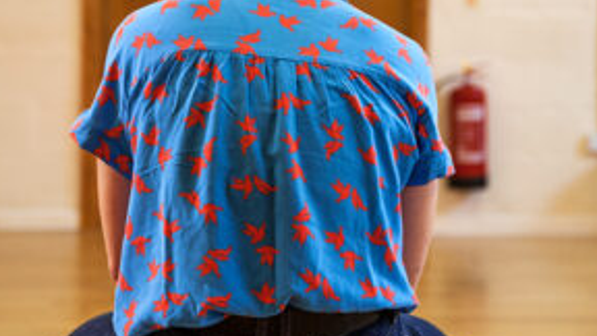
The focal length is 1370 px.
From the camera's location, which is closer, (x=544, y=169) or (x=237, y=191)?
(x=237, y=191)

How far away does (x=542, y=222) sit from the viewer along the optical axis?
6.30m

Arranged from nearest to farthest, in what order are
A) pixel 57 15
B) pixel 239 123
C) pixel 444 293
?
pixel 239 123 < pixel 444 293 < pixel 57 15

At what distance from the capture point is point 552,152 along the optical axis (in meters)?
6.29

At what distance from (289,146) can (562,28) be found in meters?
4.89

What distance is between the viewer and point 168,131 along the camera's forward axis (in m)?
1.55

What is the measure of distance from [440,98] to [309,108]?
474 cm

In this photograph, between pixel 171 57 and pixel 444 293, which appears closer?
pixel 171 57

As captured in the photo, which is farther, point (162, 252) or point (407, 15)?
point (407, 15)

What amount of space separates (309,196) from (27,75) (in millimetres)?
4773

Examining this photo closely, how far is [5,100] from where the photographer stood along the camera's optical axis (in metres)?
6.14

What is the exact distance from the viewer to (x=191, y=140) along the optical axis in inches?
60.5

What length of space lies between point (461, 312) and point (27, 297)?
148cm

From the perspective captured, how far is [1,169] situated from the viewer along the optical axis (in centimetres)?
617

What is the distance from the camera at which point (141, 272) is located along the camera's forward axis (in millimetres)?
1606

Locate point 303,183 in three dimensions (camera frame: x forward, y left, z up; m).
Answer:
(1.54, -0.01, -0.02)

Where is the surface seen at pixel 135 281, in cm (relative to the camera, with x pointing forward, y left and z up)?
(161, 19, -13)

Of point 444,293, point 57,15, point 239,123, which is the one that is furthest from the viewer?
point 57,15

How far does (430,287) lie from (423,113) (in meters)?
3.40

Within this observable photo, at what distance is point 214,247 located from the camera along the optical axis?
1529 mm

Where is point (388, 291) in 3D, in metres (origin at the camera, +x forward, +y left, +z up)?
(1.61, -0.11, -0.14)

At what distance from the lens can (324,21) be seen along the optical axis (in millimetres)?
1584

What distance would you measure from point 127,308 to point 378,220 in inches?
12.3
